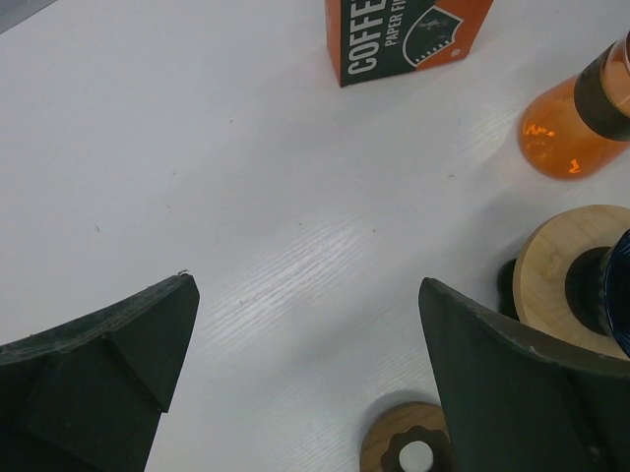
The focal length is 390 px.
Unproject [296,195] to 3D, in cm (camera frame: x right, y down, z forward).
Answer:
(-2.2, -4.3, 37.0)

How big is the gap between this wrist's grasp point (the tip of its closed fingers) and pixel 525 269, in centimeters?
18.2

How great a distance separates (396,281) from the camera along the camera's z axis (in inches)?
13.96

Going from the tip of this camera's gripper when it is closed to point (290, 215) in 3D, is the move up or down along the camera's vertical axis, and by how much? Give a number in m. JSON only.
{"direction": "up", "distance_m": 0.039}

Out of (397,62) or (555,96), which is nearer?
(555,96)

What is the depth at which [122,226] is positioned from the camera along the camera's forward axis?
1.218 ft

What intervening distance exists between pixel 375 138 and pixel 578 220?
189 millimetres

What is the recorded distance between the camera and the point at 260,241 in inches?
14.35

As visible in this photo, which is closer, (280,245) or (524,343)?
(524,343)

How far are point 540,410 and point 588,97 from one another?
0.302 m

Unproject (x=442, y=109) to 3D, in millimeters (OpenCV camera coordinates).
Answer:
(122, -128, 379)

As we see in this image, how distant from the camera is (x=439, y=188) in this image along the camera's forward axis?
367 millimetres

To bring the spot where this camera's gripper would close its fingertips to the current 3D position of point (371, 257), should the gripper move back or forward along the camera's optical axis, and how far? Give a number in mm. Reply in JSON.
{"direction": "forward", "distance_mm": 209}

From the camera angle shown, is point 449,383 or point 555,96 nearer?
point 449,383

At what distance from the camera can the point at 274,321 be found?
353 mm

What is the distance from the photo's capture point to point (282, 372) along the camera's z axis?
34.6cm

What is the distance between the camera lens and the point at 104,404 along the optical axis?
87mm

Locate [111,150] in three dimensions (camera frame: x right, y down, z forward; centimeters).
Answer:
(-20.8, -8.9, 38.4)

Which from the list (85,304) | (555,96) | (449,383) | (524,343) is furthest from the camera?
(85,304)

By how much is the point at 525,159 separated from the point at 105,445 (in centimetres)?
39.4

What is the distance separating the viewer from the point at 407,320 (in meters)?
0.349

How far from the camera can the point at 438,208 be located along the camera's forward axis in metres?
0.364

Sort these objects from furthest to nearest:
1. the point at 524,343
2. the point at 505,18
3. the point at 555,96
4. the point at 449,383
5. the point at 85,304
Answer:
the point at 505,18 → the point at 85,304 → the point at 555,96 → the point at 449,383 → the point at 524,343

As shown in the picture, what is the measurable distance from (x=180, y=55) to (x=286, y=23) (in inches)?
4.56

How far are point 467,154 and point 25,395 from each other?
378 millimetres

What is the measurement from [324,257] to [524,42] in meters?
0.298

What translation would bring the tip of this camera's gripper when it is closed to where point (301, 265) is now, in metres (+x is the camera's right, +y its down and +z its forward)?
(-0.012, 0.008, 0.210)
